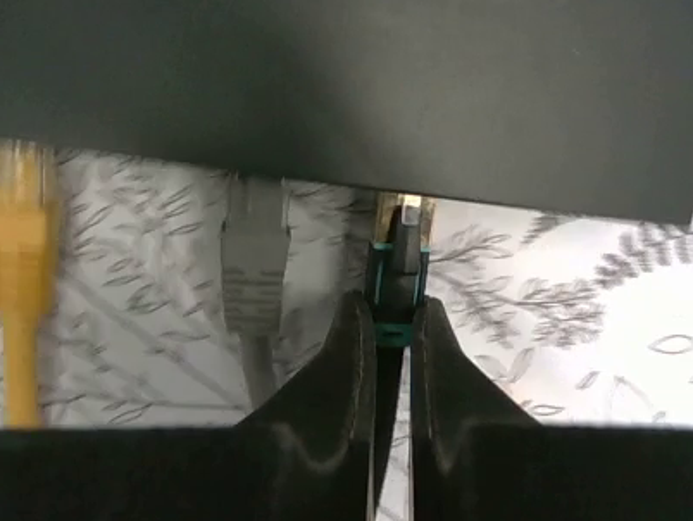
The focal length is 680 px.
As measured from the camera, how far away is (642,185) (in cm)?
12.8

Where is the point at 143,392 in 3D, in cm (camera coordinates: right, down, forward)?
(-4.4, 2.9, 15.5)

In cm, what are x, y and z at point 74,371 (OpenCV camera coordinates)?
(-5.8, 2.4, 15.2)

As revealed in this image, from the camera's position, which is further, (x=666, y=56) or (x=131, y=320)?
(x=131, y=320)

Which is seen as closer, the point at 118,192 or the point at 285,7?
the point at 285,7

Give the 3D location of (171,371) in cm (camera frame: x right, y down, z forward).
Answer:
(-3.8, 2.4, 15.5)

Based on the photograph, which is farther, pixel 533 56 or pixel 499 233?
pixel 499 233

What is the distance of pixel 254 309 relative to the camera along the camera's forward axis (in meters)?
0.143

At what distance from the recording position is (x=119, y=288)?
0.487 feet

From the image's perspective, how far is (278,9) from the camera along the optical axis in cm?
11.1

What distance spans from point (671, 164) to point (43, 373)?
13.7 cm

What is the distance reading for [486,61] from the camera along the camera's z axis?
0.382 feet

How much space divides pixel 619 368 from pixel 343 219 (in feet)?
0.265

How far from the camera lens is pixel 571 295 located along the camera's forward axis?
6.33 inches

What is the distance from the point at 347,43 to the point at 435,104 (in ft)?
0.061

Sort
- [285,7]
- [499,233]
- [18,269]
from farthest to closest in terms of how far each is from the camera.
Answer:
1. [499,233]
2. [18,269]
3. [285,7]

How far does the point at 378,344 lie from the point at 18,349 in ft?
0.232

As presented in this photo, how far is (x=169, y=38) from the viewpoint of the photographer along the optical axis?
0.362 ft

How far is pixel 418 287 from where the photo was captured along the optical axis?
13.8cm

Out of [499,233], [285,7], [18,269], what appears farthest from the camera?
[499,233]

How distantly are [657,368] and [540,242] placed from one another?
0.161ft

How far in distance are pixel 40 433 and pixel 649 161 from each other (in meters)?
0.120

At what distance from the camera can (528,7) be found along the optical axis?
0.115m
